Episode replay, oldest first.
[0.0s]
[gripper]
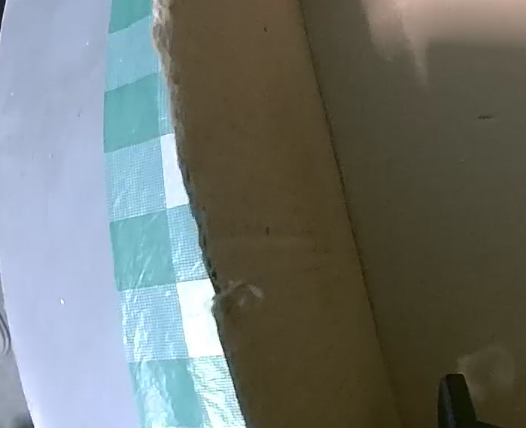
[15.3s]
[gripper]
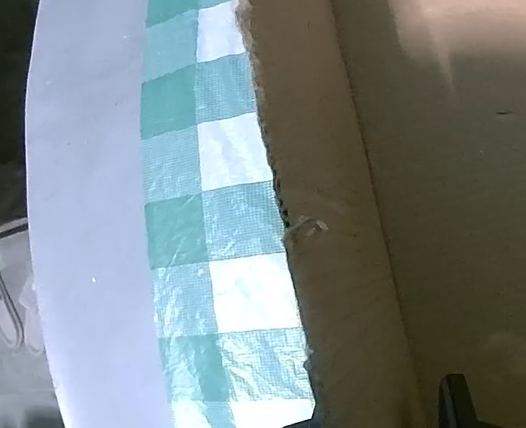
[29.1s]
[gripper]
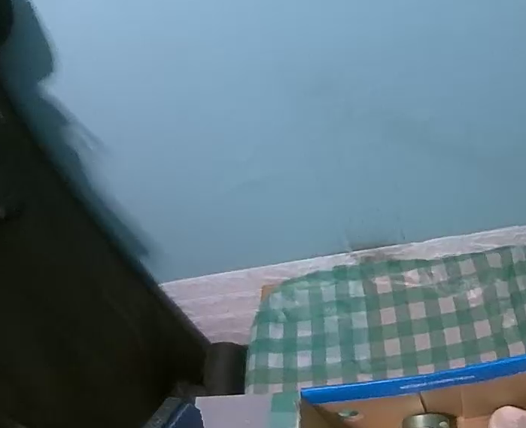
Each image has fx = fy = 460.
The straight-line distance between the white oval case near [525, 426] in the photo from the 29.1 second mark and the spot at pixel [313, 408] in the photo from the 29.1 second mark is 18.7 cm.
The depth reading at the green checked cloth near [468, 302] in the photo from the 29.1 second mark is 81.1 cm.
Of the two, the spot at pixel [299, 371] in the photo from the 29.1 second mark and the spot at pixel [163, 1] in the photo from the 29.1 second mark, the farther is the spot at pixel [299, 371] in the photo from the 29.1 second mark.
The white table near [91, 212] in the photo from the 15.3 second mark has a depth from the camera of 21.8 cm.
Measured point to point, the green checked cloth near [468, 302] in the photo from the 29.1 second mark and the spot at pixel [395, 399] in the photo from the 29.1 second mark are 55.0 cm apart.
